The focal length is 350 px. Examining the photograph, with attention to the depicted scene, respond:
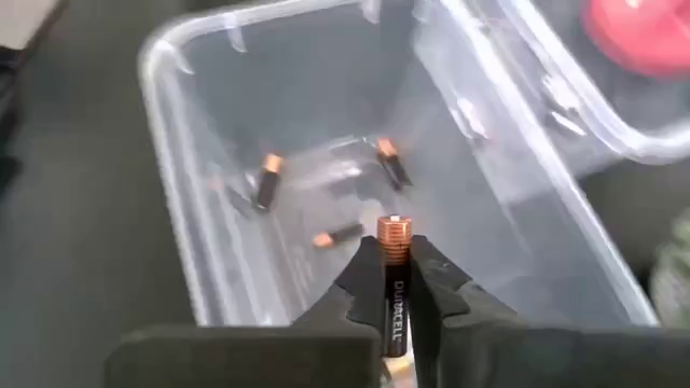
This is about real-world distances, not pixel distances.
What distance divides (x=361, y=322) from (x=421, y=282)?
22 millimetres

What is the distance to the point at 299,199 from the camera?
317mm

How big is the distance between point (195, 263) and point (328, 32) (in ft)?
0.537

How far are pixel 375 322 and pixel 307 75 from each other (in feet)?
0.738

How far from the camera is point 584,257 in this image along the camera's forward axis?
18.2 cm

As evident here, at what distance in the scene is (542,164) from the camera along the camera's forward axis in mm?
191

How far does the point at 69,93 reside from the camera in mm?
337

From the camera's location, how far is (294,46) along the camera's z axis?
0.747 ft

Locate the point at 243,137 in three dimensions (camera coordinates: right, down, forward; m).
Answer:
(-0.086, -0.049, 0.294)

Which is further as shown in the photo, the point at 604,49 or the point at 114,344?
the point at 604,49

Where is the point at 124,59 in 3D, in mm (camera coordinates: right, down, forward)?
(-225, -139, 355)

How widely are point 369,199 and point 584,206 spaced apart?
0.582 ft

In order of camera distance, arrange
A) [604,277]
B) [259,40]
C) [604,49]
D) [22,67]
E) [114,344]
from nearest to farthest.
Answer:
[604,277], [259,40], [114,344], [22,67], [604,49]

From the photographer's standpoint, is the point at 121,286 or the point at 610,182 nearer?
the point at 121,286

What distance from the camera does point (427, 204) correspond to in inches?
12.74

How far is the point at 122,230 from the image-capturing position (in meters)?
0.296

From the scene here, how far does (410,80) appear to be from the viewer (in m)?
0.286

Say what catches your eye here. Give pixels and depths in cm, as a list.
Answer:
- dark copper-topped battery [394,274]: 9.0 cm
